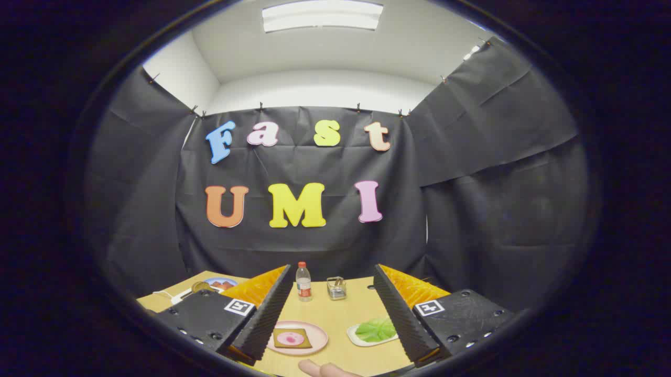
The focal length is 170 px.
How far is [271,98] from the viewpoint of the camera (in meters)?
1.156

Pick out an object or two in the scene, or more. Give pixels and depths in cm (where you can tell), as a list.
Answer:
- toaster (336, 288): 63.0 cm
- blue-rimmed plate (220, 284): 54.8 cm
- white tray (356, 339)
- plastic bottle (303, 281): 59.5 cm
- pink plate (314, 344)
- wooden table (335, 314): 48.3 cm

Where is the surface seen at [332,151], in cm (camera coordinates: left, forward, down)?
(5.4, 114.9, -32.9)

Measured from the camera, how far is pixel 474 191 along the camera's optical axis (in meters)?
0.688

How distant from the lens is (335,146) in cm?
116.4

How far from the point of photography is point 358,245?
1.058 meters

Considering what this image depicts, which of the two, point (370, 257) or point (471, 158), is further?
point (370, 257)

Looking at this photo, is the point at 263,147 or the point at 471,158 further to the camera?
the point at 263,147

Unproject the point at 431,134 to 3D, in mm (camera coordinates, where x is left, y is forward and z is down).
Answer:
(-627, 982, -455)

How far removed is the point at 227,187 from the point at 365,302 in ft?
3.589

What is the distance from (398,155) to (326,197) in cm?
64.2

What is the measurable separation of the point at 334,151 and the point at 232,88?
1.395 meters

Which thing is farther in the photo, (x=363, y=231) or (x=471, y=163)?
(x=363, y=231)

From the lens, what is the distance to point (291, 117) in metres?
1.126

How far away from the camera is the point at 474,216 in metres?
0.683

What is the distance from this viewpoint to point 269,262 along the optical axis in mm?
891

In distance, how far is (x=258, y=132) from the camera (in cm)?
104.7

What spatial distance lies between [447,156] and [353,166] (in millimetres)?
642
